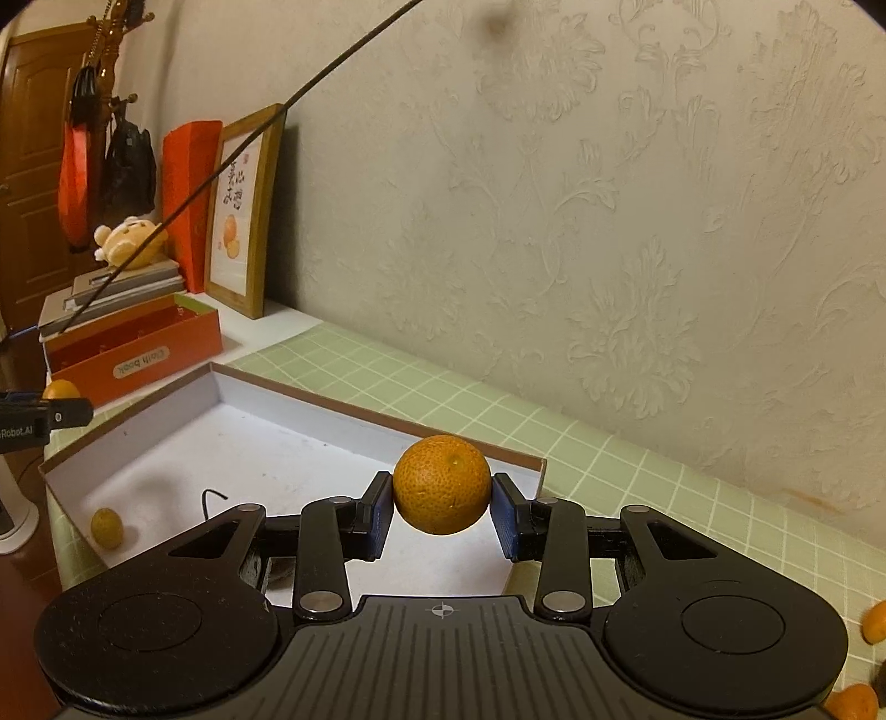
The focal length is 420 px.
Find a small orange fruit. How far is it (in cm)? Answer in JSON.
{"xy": [441, 478], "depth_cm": 13.2}
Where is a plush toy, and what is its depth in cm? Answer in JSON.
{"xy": [118, 243], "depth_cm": 66.7}
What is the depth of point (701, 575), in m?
0.06
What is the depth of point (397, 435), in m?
0.31
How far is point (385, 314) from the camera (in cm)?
55.9
